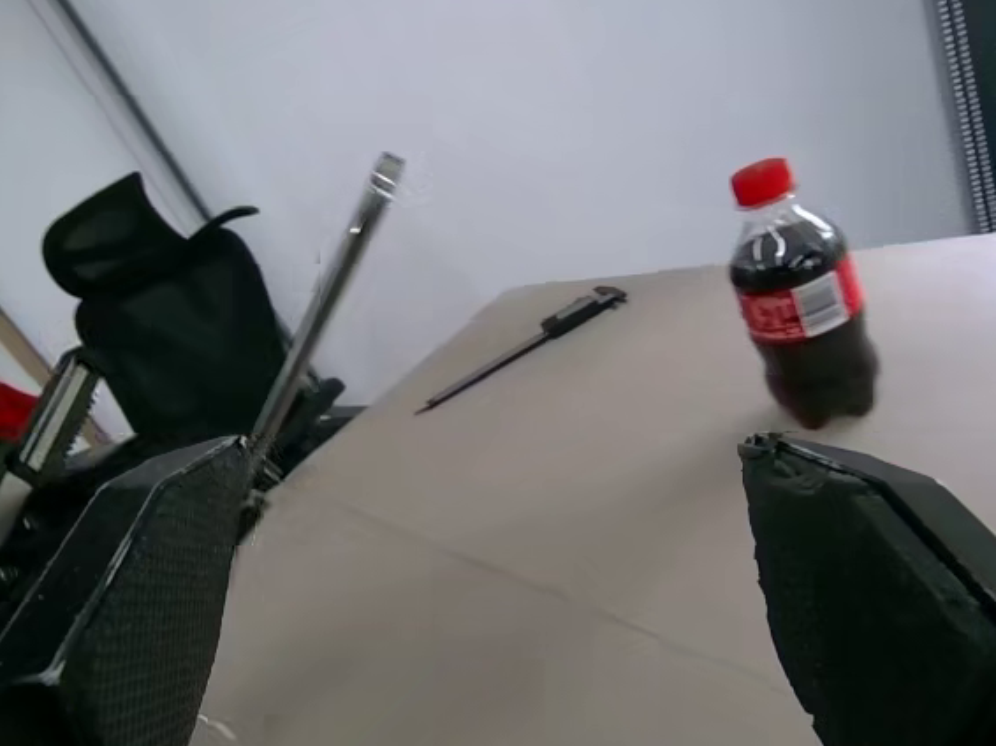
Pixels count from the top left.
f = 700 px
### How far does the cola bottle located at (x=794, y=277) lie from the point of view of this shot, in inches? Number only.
13.8

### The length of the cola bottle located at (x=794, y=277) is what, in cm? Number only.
14.2

